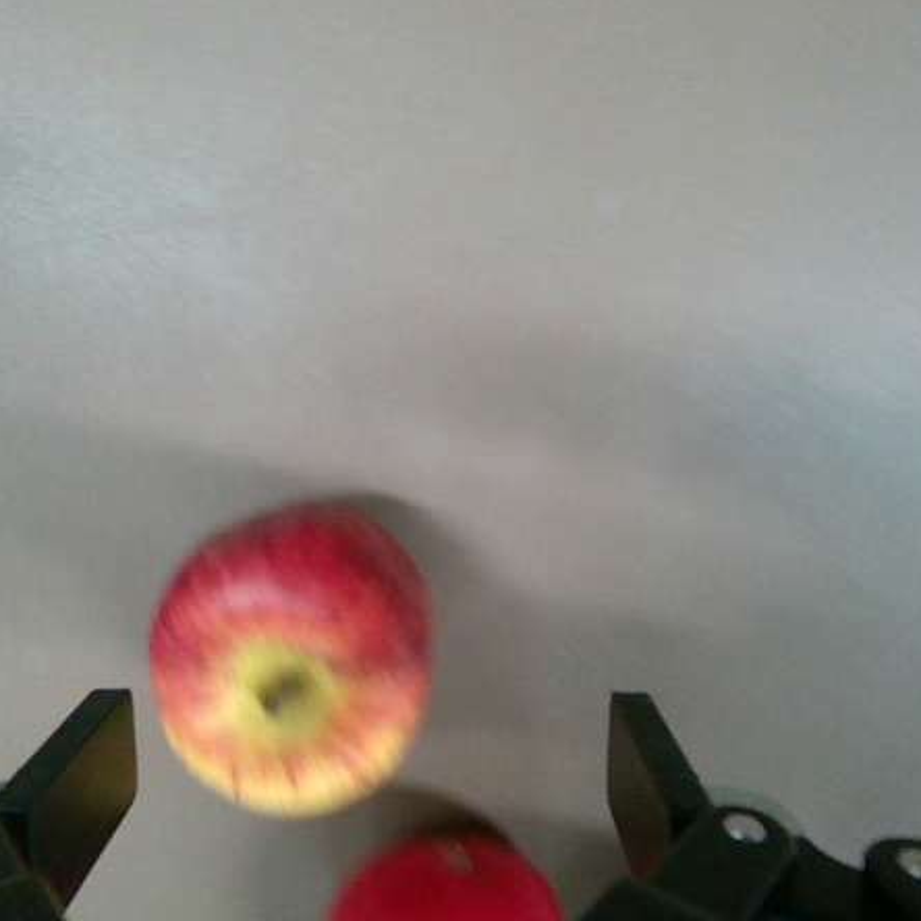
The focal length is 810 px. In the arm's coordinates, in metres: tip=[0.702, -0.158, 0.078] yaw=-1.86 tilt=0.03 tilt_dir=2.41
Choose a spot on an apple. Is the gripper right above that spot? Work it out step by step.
Apple: at (293, 625)
Spot straight below the gripper: (377, 697)
Error right in the image ≈ -0.018 m
Error up in the image ≈ 0.018 m
Image right, in the arm's axes = (cos(yaw), sin(yaw)) = (cos(-1.86), sin(-1.86)) = (-0.285, -0.958)
Image up, in the arm's axes = (-sin(yaw), cos(yaw)) = (0.958, -0.285)
Move = error right · image right + error up · image up = -0.018 · (-0.285, -0.958) + 0.018 · (0.958, -0.285) = (0.022, 0.012) m
Goal = tip + move = (0.702, -0.158) + (0.022, 0.012) = (0.724, -0.146) m
Length of the move = √(0.022² + 0.012²) = 0.025 m
Lined up (within 0.02 m)? 0.025 ≥ 0.02, so no
